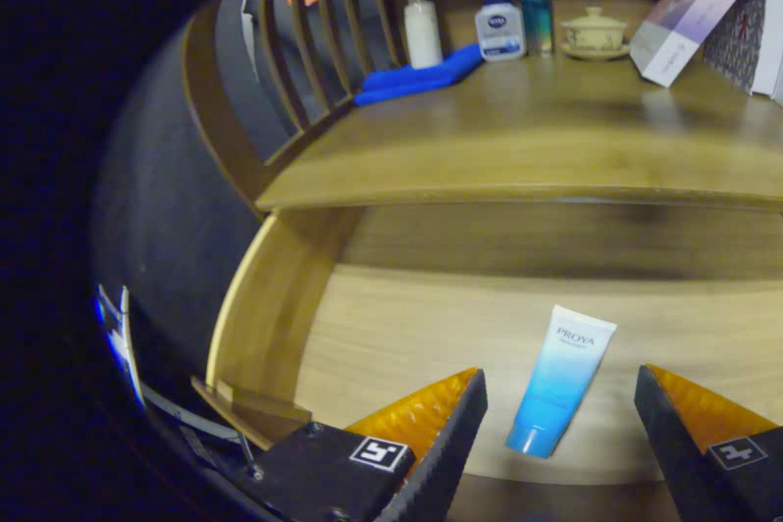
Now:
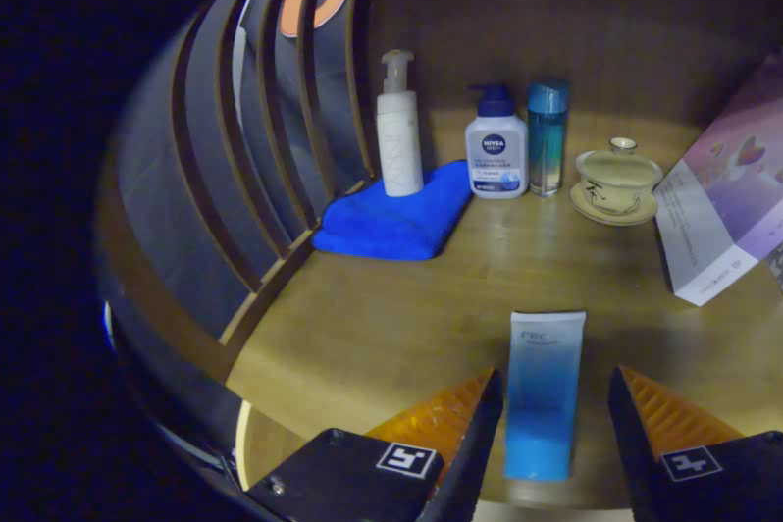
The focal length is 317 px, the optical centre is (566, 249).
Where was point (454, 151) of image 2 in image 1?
[466, 39]
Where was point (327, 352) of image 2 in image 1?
[364, 142]
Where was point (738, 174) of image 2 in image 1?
[672, 7]
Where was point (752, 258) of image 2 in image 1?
[691, 42]
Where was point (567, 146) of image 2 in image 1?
[554, 21]
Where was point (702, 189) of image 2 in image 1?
[655, 27]
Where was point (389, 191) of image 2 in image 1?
[415, 65]
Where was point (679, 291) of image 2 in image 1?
[645, 73]
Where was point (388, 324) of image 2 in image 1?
[419, 116]
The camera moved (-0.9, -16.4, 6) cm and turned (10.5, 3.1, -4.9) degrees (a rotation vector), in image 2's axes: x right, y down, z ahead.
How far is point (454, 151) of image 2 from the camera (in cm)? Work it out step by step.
In image 1: (466, 39)
Lens distortion: too large to triangulate
Estimated depth ≈ 33.4 cm
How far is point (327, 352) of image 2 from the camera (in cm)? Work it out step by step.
In image 1: (364, 142)
Lens distortion: too large to triangulate
Estimated depth ≈ 16.3 cm
